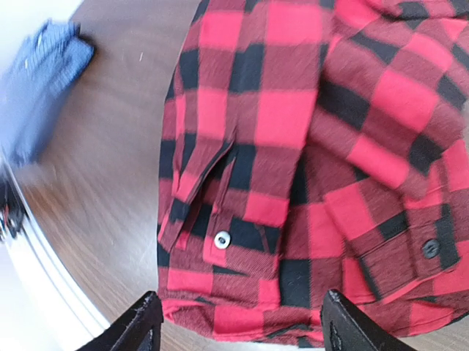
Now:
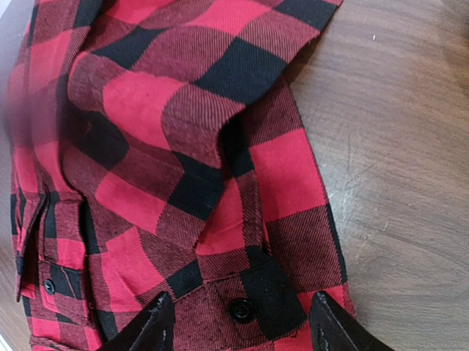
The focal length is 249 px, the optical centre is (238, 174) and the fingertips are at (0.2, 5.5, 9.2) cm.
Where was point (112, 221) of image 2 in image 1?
[335, 176]
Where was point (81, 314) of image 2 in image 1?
[268, 268]
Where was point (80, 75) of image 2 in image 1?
[348, 55]
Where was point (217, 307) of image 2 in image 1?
[416, 246]
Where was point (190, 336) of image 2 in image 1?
[390, 271]
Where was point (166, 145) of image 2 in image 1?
[421, 128]
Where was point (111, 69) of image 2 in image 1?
[380, 61]
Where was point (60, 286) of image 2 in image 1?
[243, 240]
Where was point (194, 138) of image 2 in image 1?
[448, 130]
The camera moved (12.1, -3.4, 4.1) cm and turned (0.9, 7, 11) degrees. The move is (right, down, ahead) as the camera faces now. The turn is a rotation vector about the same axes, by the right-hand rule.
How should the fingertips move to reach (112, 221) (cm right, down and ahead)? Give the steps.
Match in image 1: (335, 176)
Lens distortion: too large to triangulate
Depth by eye ≈ 13.4 cm
Right of the camera ≈ -7.5 cm
Down from the camera ≈ 2.9 cm
From the fingertips = (right, down, depth) - fingertips = (-7.5, 2.9, 13.4) - (0.2, 5.5, 9.2) = (-7.7, -2.6, 4.2) cm
If I closed now, would that point be between the fingertips? no
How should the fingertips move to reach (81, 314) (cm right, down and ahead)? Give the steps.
Match in image 1: (268, 268)
Lens distortion: too large to triangulate
Depth by eye ≈ 12.7 cm
Right of the camera ≈ -10.6 cm
Down from the camera ≈ 9.5 cm
From the fingertips = (right, down, depth) - fingertips = (-10.6, 9.5, 12.7) - (0.2, 5.5, 9.2) = (-10.8, 4.0, 3.5) cm
If I closed now, would that point be between the fingertips? no
